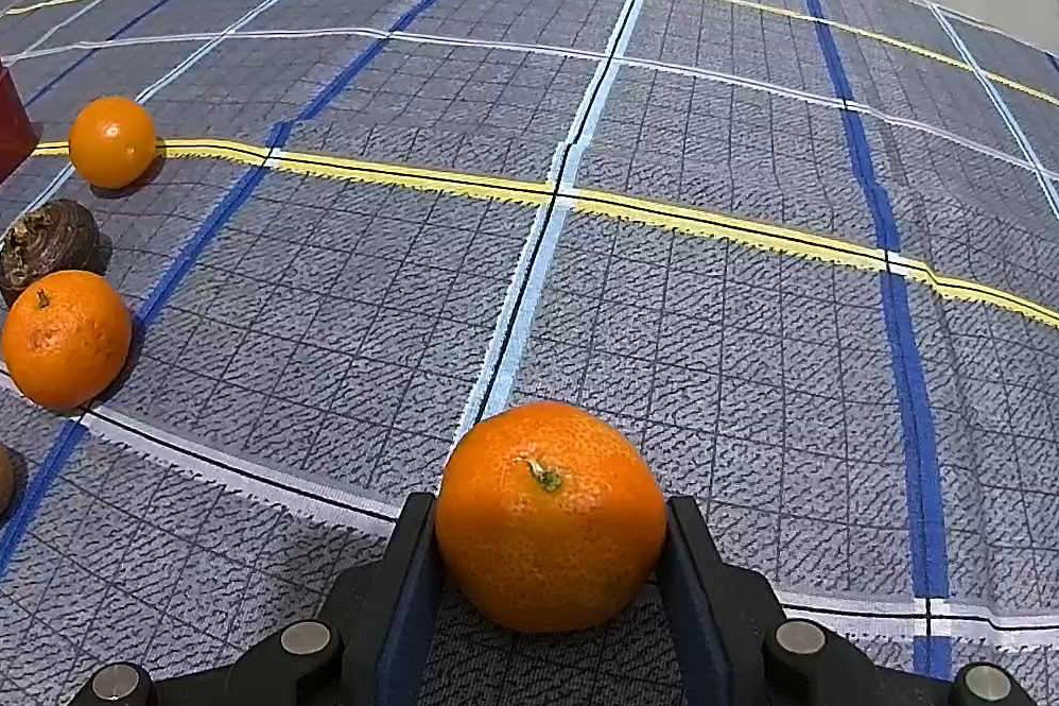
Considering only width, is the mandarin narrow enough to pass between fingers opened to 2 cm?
No
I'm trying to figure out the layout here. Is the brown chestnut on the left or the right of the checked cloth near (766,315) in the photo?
left
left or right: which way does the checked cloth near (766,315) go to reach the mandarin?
left
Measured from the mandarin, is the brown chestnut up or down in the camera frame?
up
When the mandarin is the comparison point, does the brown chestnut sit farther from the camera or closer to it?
farther
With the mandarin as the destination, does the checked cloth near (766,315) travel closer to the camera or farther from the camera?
closer
